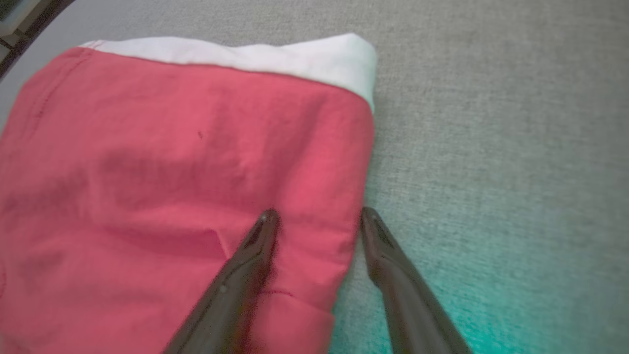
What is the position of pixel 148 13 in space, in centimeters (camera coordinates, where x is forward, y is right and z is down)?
(21.6, -15.5, -17.1)

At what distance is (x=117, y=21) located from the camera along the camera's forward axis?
0.763ft

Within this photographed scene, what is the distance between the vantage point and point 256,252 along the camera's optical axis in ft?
0.278

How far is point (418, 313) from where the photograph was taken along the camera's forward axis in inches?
2.52

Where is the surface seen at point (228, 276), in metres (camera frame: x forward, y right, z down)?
(0.075, -0.027, 0.025)

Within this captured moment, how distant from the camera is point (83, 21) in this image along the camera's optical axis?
10.73 inches

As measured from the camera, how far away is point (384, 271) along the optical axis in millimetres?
78

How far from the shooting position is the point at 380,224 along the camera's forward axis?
92mm

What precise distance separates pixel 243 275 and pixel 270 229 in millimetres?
23

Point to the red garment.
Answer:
(172, 162)

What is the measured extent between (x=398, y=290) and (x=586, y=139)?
83 mm

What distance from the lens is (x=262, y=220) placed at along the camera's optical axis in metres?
0.099

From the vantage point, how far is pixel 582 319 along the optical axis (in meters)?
0.068
